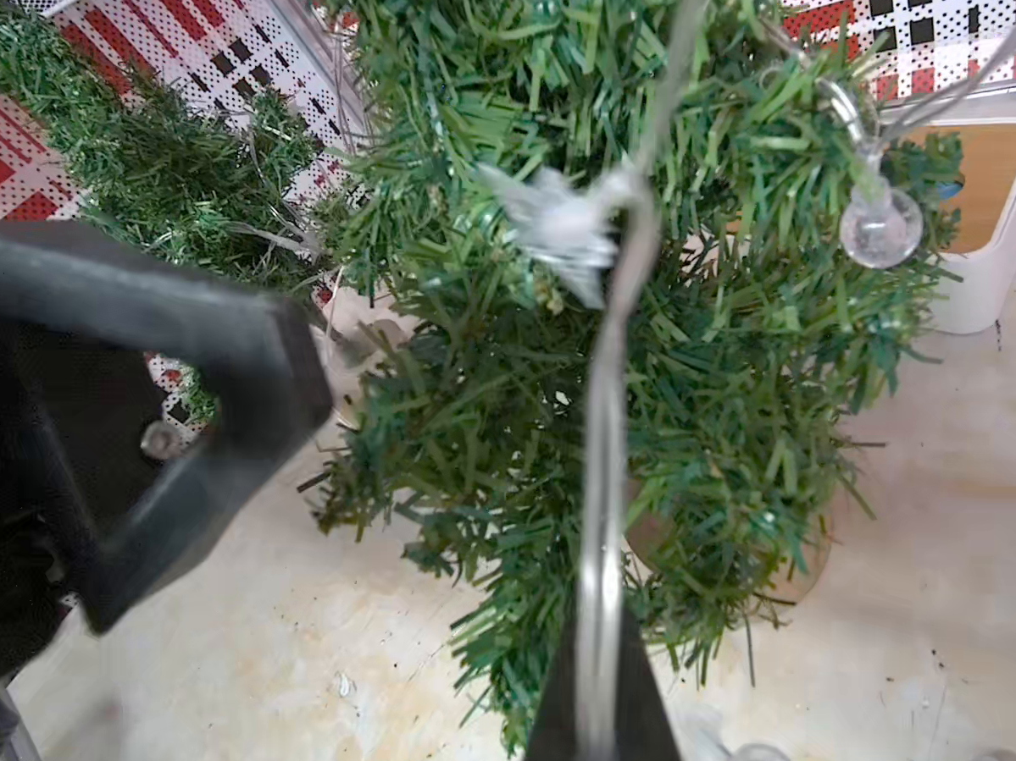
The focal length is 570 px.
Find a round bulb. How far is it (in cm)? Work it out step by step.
Position in the image: (878, 228)
Endpoints: (840, 227), (922, 227)
Apparent size = 922 - 840 = 82 px
Actual size ≈ 1.9 cm
Distance from the camera = focal length · actual size / apparent size = 570 · 1.9 / 82 = 13.2 cm
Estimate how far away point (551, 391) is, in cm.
14.7
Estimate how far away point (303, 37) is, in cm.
79.0
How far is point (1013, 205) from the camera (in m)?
0.32
